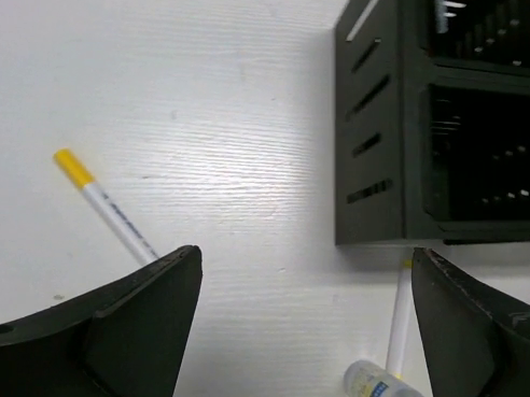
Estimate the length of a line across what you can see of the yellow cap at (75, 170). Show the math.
Real size ≈ 3.1 cm
Opposite edges: (58, 150), (87, 184)
Size in pixels = sqrt((87 - 58)^2 + (184 - 150)^2) = 45 px
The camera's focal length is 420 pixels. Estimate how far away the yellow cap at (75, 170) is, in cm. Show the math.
Depth = focal length * real size / size in pixels = 420 * 3.1 / 45 = 28.9 cm
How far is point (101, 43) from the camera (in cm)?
31.4
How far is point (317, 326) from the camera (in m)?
0.33
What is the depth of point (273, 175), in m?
0.34
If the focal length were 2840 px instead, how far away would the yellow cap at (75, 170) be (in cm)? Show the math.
Depth = focal length * real size / size in pixels = 2840 * 3.1 / 45 = 195.6 cm
